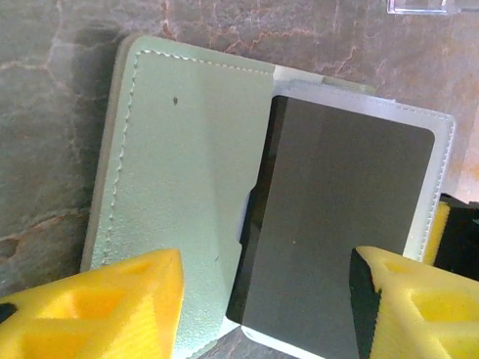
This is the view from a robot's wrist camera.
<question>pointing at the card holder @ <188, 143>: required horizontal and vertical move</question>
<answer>2.1 cm left and 2.4 cm up</answer>
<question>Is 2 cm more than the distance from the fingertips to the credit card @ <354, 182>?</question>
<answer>No</answer>
